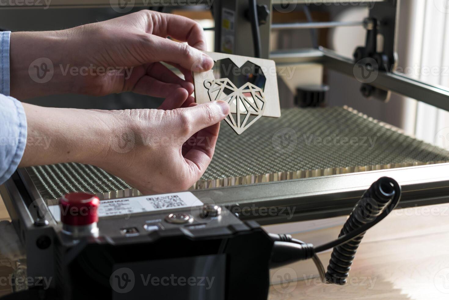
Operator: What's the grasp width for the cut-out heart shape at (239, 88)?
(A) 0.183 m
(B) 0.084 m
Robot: B
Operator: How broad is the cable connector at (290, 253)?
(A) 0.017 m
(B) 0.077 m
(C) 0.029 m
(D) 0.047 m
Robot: A
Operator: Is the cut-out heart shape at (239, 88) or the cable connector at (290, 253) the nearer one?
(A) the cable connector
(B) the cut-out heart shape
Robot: A
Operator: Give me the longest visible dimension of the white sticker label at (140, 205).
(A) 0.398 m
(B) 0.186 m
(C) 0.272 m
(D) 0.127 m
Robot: D
